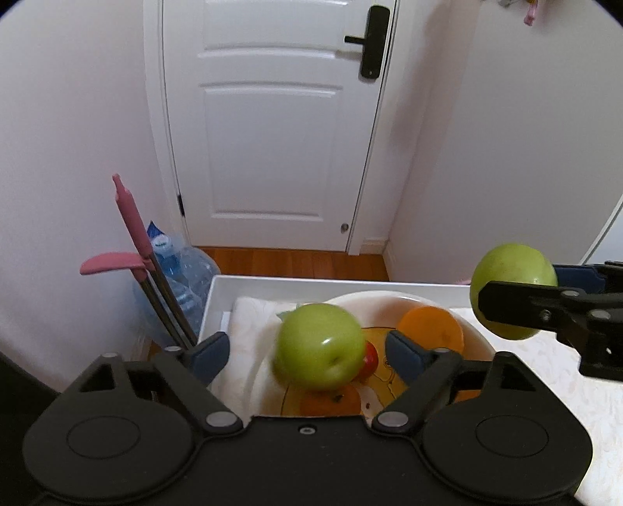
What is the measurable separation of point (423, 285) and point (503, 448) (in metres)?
0.206

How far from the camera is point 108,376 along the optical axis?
0.257 feet

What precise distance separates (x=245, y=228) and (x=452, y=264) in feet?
2.871

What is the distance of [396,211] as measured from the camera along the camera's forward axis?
1.233 metres

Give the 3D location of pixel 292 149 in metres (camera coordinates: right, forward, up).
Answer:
(-0.054, 1.009, 0.445)

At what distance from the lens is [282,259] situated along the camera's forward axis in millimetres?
1337

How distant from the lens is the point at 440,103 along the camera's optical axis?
31.11 inches

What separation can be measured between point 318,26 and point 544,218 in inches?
32.79

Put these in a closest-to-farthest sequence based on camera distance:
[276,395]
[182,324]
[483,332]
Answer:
[276,395] → [483,332] → [182,324]

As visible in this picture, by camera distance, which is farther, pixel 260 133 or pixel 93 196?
pixel 260 133

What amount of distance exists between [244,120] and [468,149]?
2.426ft

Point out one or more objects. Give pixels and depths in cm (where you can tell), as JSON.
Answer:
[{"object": "white tray", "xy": [272, 281], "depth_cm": 22.8}, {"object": "pale cloth", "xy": [249, 331], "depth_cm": 22.1}, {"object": "white door", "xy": [269, 129], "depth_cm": 94.3}, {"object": "white bowl", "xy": [477, 343], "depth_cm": 20.6}, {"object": "green apple", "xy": [317, 346], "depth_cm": 14.8}, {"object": "water jug", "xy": [182, 272]}]

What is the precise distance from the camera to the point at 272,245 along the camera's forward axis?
1.354 metres

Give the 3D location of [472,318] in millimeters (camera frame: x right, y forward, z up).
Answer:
(167, 259, -49)

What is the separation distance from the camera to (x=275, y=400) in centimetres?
17.2

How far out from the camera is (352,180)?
3.655ft

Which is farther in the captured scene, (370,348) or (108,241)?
(108,241)

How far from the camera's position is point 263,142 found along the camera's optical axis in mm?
981
